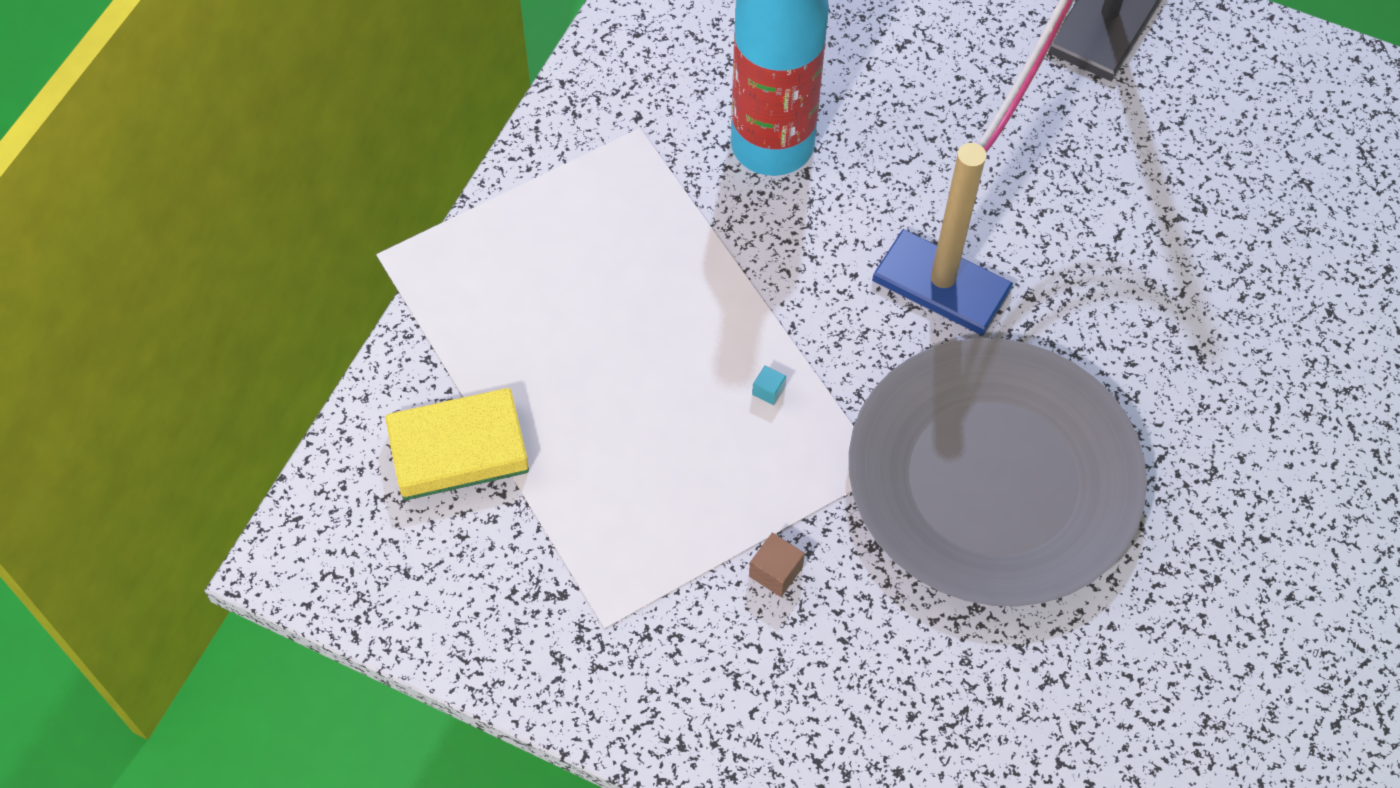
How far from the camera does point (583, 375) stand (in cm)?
154.9

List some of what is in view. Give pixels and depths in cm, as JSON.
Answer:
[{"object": "plate", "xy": [997, 472], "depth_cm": 150.5}, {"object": "cube", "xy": [769, 385], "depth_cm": 152.2}]

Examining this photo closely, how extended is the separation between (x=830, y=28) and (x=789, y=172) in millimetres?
169

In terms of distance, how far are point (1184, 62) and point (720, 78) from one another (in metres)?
0.429

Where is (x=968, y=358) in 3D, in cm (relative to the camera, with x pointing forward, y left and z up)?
(153.9, -22.3, 3.0)

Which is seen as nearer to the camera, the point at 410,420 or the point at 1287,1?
the point at 410,420

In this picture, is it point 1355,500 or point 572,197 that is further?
point 572,197

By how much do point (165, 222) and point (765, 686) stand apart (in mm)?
728

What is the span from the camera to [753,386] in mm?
1526

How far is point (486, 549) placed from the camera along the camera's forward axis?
147.6cm

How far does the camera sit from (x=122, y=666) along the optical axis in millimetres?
2001

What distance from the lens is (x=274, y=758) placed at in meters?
2.131

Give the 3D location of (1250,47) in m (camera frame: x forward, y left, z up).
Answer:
(1.719, -0.511, 0.322)

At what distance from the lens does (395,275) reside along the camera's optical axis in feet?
5.229

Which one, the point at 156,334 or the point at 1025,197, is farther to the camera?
the point at 156,334

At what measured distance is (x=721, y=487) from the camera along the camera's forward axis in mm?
1501

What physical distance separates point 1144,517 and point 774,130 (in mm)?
449

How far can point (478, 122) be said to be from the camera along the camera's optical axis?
2.343m
